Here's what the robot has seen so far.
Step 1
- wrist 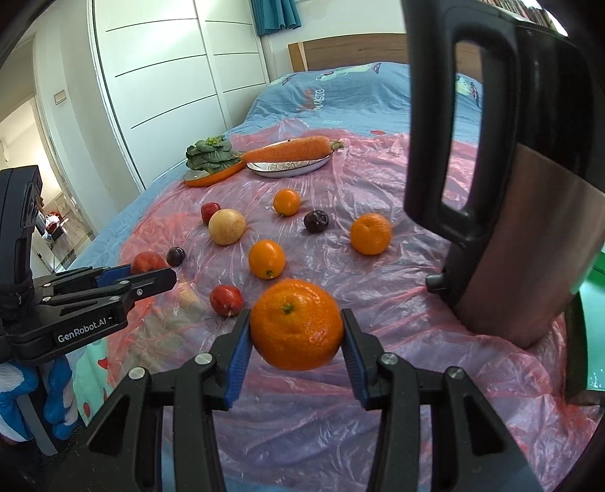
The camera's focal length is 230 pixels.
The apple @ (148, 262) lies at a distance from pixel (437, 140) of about 8.5in.
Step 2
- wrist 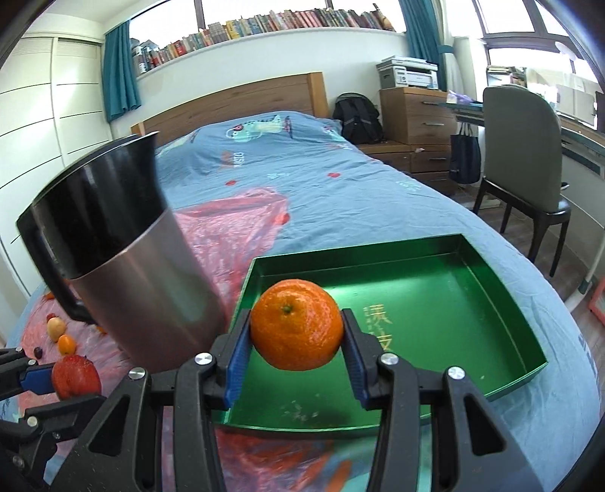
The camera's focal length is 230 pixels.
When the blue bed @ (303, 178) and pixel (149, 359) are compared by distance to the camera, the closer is pixel (149, 359).
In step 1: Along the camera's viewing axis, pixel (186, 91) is 37.1in out.
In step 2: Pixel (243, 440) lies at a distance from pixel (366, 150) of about 61.6in.
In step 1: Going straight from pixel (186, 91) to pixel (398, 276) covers 53.9in.
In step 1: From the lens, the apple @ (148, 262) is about 6.4in away.
